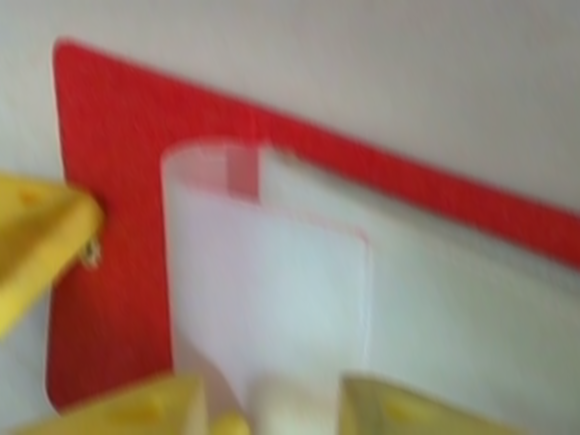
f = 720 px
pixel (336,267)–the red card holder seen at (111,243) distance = 81 millimeters
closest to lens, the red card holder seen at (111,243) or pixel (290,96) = pixel (290,96)
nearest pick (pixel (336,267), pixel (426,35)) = pixel (426,35)
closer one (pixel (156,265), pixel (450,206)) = pixel (450,206)
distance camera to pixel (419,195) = 115 millimeters
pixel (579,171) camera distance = 97 millimeters
